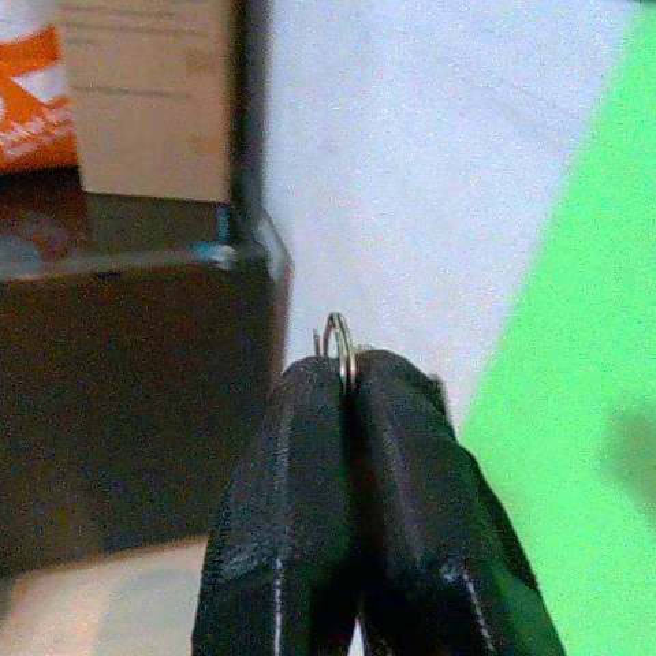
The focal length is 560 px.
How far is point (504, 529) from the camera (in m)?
0.06
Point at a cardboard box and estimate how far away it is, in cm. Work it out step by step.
Position in the image: (151, 62)
Edges: (71, 101), (231, 101)
Apparent size = 231 - 71 = 160 px
Real size ≈ 15.9 cm
Distance = focal length × real size / apparent size = 560 × 15.9 / 160 = 55.6 cm
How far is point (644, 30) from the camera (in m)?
0.15
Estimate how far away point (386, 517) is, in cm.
6.2
